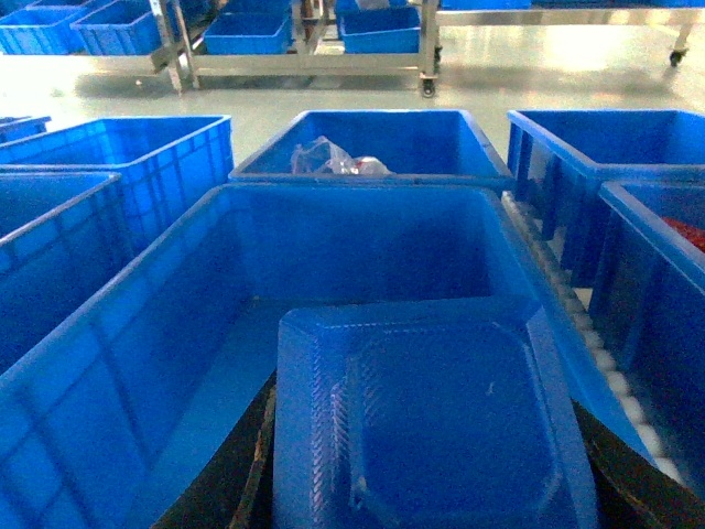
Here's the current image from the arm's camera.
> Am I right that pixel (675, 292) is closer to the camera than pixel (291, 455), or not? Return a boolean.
False
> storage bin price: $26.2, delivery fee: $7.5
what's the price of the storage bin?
$26.2
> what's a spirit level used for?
it checks whether a surface is perfectly horizontal or vertical.
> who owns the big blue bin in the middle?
can't tell who owns it from a photo.
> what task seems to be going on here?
a gripper seems to be reaching over an open bin, maybe to pick or place something.
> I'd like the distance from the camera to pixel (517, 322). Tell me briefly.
6.9 centimetres from the camera.
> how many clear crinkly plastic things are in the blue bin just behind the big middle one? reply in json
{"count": 1}
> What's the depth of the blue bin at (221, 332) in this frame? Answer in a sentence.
I'd say 51.1 centimetres.
